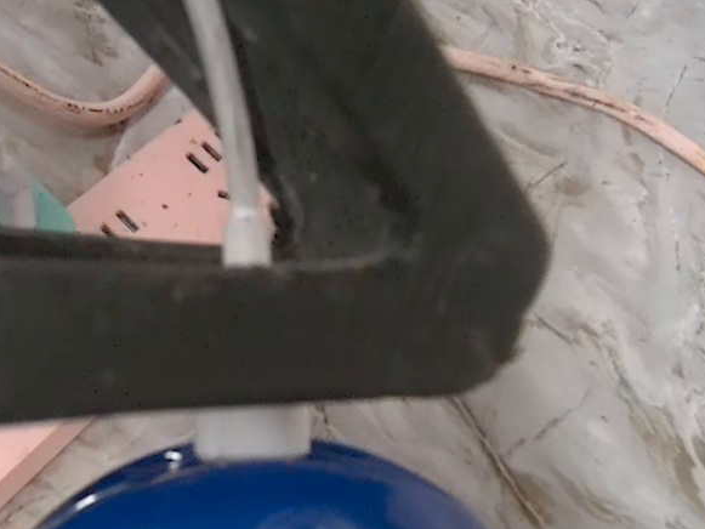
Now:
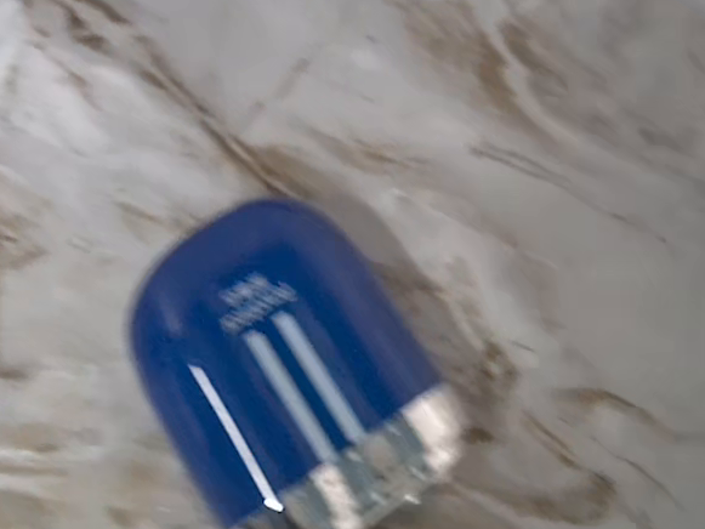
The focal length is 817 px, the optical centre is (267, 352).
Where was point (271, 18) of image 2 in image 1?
[537, 381]
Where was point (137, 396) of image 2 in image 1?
out of view
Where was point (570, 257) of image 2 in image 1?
out of view
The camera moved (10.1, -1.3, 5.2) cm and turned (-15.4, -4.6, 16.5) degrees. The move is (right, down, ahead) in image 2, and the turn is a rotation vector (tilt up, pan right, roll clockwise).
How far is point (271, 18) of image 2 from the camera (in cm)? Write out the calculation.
In image 1: (537, 381)
Lens distortion: small, but non-square pixels can throw off triangulation
Depth by eye ≈ 20.8 cm
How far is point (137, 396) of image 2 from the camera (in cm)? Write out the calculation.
In image 1: out of view, so can't triangulate
Depth by eye ≈ 19.0 cm
